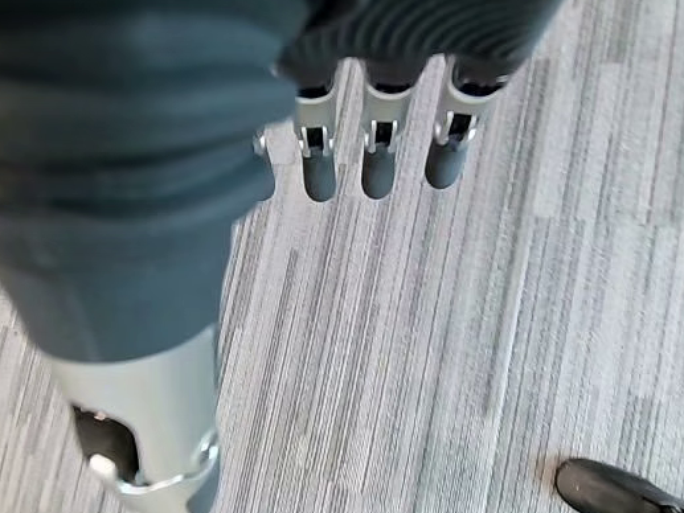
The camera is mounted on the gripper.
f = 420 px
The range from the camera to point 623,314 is 0.563 m.
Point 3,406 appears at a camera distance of 1.152 m.
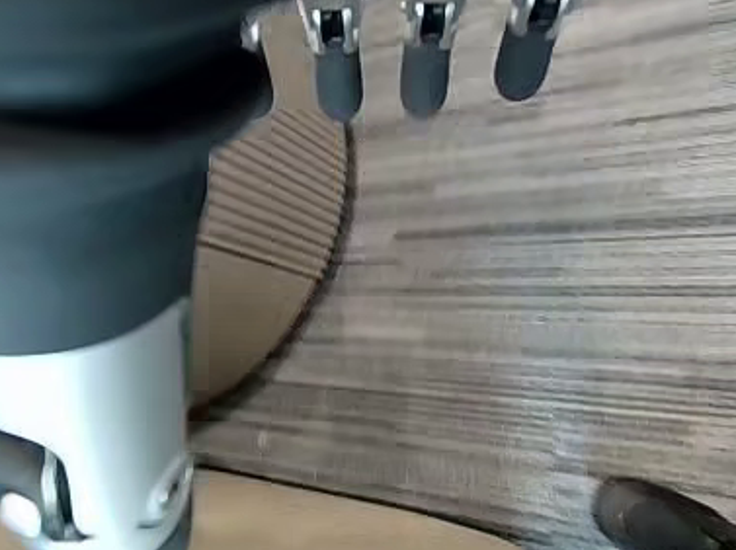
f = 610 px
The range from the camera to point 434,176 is 0.763 m.
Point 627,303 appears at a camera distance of 0.645 m.
